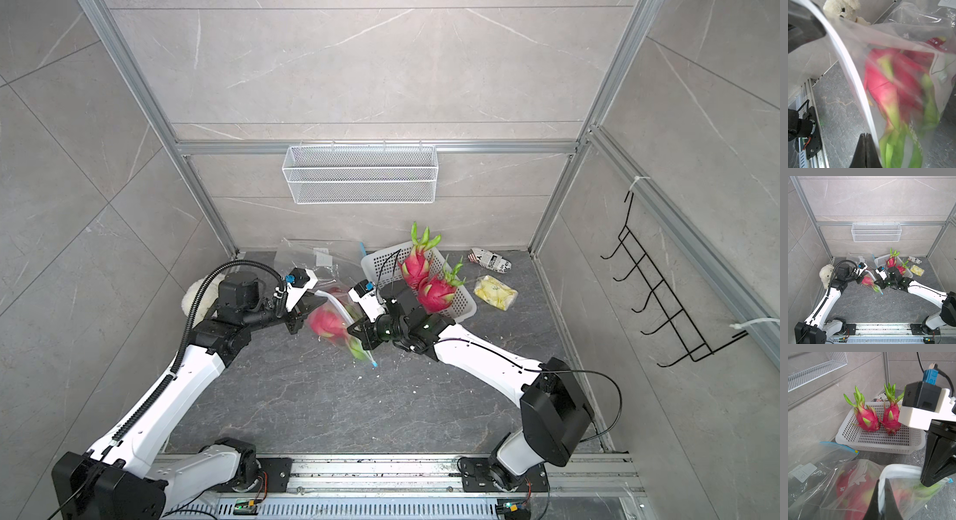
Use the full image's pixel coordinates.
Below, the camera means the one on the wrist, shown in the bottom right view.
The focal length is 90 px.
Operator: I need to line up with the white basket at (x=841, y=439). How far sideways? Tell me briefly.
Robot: Around 17.2cm to the left.
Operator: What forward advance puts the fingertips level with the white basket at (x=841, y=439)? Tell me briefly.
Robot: Around 27.7cm forward.
